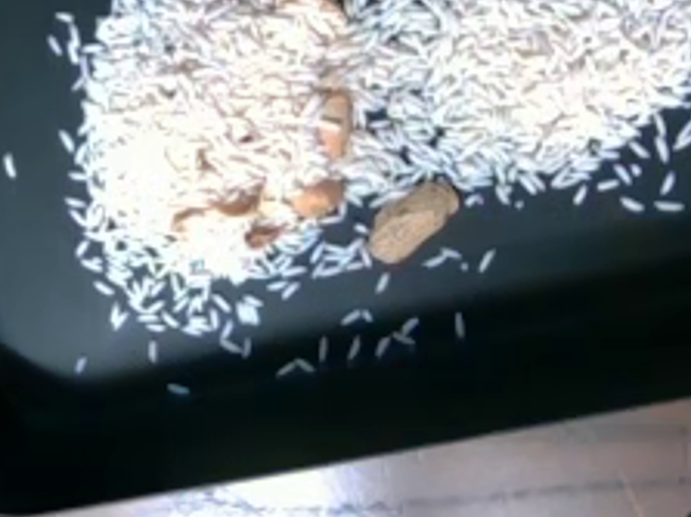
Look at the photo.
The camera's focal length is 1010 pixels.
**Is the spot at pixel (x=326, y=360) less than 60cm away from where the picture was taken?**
yes

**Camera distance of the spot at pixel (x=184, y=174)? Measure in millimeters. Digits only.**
275

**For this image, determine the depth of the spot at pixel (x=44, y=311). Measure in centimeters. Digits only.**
29.3

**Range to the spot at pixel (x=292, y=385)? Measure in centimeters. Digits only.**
29.5

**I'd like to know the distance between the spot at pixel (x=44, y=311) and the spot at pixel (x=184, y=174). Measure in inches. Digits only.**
2.5

